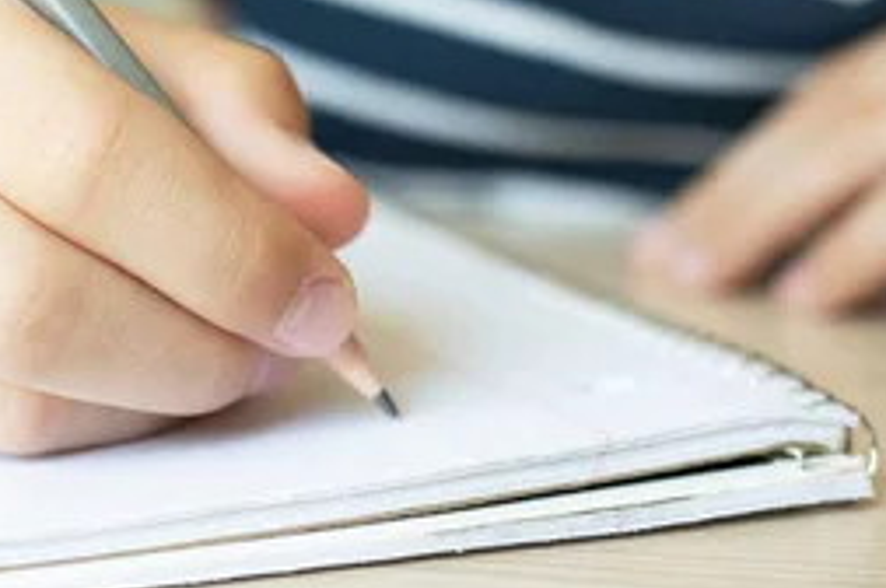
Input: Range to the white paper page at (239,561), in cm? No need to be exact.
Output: Approximately 35 centimeters
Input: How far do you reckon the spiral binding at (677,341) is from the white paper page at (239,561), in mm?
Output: Approximately 84 millimeters
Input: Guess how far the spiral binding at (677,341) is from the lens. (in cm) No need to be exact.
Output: Approximately 40 centimeters
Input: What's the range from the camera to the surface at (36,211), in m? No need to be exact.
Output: Approximately 0.35 meters
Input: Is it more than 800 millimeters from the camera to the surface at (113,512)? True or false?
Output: False
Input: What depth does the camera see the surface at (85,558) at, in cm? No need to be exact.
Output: Approximately 34 centimeters
